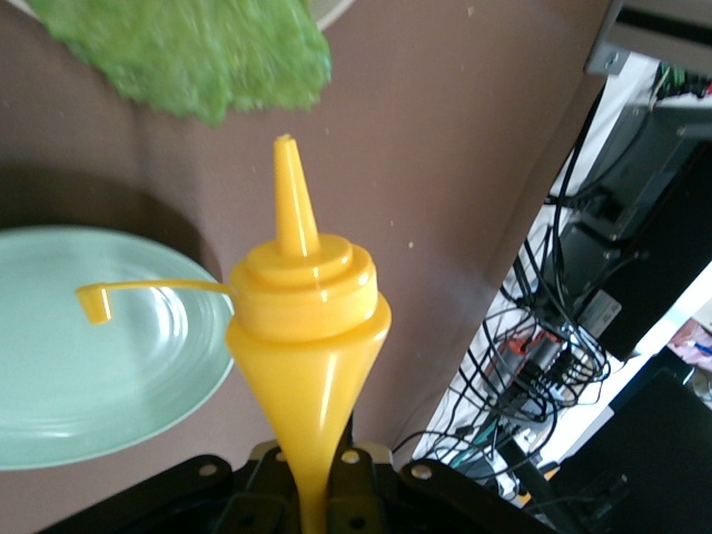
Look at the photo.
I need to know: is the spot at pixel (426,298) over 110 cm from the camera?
no
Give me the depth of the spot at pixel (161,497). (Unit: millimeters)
The spot at pixel (161,497) has a depth from the camera of 99 mm.
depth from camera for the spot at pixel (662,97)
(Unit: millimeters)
In this image, the depth of the spot at pixel (662,97) is roughly 387 mm.
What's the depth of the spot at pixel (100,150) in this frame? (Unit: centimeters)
The distance from the camera to the spot at pixel (100,150) is 21.8 cm.
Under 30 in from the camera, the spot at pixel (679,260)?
yes
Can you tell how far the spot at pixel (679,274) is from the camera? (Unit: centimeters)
The distance from the camera to the spot at pixel (679,274) is 41.6 cm.
